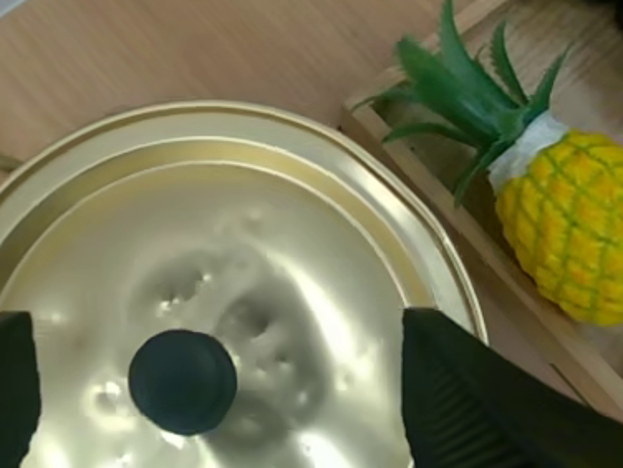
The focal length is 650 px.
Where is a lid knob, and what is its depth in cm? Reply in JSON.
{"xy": [181, 372], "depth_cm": 15.9}
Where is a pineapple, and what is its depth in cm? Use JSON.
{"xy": [608, 236], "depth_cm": 20.1}
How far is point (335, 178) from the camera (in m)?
0.200
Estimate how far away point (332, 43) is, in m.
0.297
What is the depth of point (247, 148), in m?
0.205
